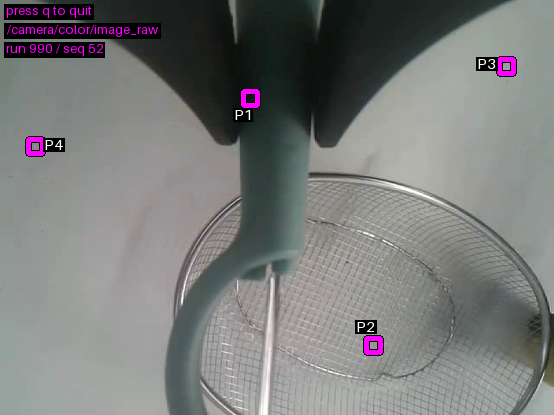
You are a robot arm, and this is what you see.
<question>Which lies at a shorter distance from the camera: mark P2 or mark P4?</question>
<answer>Pretty sure it's mark P4.</answer>
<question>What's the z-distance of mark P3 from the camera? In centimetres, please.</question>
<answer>36.4 cm or so.</answer>
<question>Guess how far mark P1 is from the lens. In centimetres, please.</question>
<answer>11.2 cm or so.</answer>
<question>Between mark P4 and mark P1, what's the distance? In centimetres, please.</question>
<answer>Just about 25.1 cm.</answer>
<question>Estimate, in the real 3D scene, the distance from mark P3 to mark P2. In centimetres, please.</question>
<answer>Roughly 26.9 cm.</answer>
